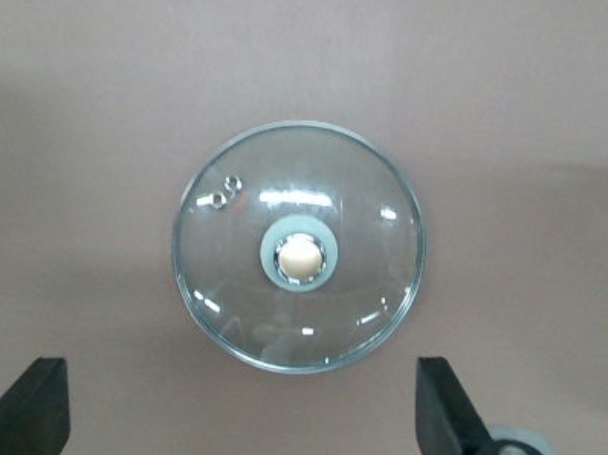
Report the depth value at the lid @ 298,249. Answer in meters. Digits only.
0.556
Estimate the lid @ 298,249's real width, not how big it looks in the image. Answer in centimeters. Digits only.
24.0
